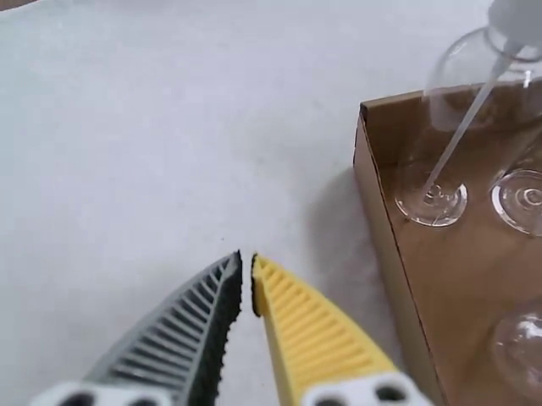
The distance between the lens and the spot at pixel x=241, y=224 is 190 millimetres.
Of the spot at pixel x=276, y=261 and the spot at pixel x=45, y=172, the one sitting further away is the spot at pixel x=45, y=172.
Of the spot at pixel x=77, y=211 and the spot at pixel x=41, y=19, the one in front from the camera's view is the spot at pixel x=77, y=211.
The z-distance from the camera to the spot at pixel x=216, y=238 is 188 millimetres.
